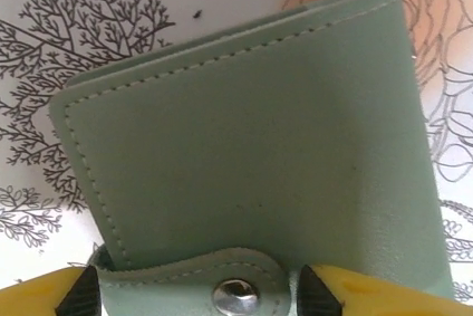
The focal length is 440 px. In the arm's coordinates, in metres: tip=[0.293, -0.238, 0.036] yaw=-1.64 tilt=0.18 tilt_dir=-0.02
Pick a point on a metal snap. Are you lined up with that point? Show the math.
Metal snap: at (235, 295)
Where the gripper would land: (199, 286)
Error right in the image ≈ 0.008 m
Error up in the image ≈ -0.001 m
Image right, in the arm's axes = (cos(yaw), sin(yaw)) = (cos(-1.64), sin(-1.64)) = (-0.069, -0.998)
Image up, in the arm's axes = (-sin(yaw), cos(yaw)) = (0.998, -0.069)
Move = error right × image right + error up × image up = 0.008 × (-0.069, -0.998) + (-0.001) × (0.998, -0.069) = (-0.002, -0.008) m
New position = tip + move = (0.293, -0.238) + (-0.002, -0.008) = (0.291, -0.246) m
Length of the move = √((-0.002)² + (-0.008)²) = 0.008 m
Lined up (within 0.02 m)? 0.008 < 0.02, so yes
